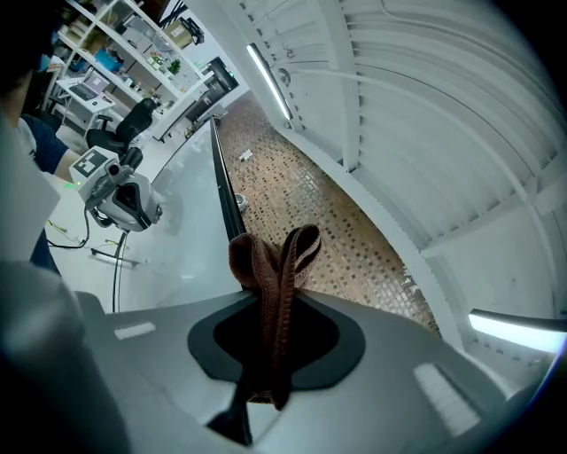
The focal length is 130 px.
<question>Does pixel (257, 192) lie farther from the camera than the folded cloth seen at (270, 266)? Reply YES or NO.</question>
<answer>YES</answer>
<question>I need to know which of pixel (244, 159) and pixel (362, 247) is farther from the camera.</question>
<answer>pixel (244, 159)</answer>
<question>What distance is pixel (249, 136) from the camera at?</question>
<answer>2.91 meters</answer>
<question>In this image, is pixel (356, 163) over 3 meters away from the camera? Reply YES or NO.</question>
<answer>NO</answer>
<question>Depth estimate for pixel (330, 249), please.</question>
<answer>1.51 meters</answer>
